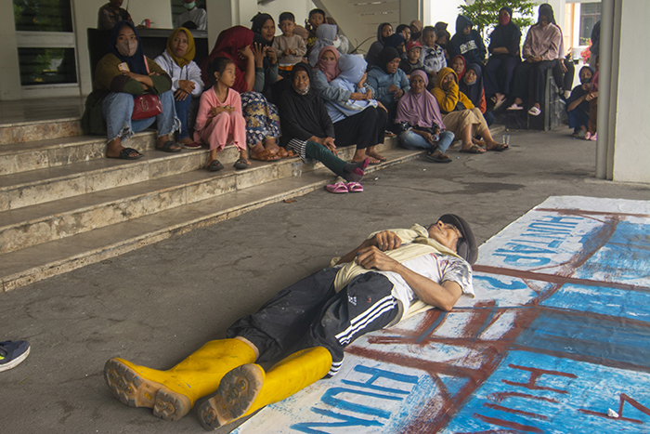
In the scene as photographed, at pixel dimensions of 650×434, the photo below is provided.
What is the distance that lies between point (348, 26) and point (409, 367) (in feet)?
35.4

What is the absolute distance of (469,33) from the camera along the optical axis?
32.4ft

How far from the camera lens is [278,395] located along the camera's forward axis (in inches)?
76.3

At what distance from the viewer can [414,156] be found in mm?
7609

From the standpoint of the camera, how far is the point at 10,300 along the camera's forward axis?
2.99m

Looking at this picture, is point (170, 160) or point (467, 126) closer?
point (170, 160)

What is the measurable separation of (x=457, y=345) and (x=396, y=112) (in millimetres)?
5736

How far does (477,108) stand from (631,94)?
3076mm

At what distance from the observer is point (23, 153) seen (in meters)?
4.32

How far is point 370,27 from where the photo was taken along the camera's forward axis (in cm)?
1187

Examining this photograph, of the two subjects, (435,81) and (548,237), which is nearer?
(548,237)

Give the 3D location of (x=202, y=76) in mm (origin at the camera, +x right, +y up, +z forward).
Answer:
(-1270, 1459, 6004)

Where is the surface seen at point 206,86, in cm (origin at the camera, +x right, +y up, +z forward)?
(-118, 130, 577)

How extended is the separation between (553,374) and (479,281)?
103 cm

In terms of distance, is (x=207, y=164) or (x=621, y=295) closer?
(x=621, y=295)

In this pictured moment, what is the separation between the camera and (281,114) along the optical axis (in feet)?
20.1

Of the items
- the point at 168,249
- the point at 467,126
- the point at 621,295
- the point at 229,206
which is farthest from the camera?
the point at 467,126

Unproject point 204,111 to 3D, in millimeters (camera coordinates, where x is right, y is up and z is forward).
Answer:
(-1145, 999, 5496)

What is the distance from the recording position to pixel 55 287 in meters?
3.18

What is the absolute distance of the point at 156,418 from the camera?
200cm

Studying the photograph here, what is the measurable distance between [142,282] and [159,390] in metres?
1.42

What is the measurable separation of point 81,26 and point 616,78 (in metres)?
7.97

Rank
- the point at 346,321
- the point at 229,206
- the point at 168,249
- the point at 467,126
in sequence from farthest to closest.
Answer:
1. the point at 467,126
2. the point at 229,206
3. the point at 168,249
4. the point at 346,321
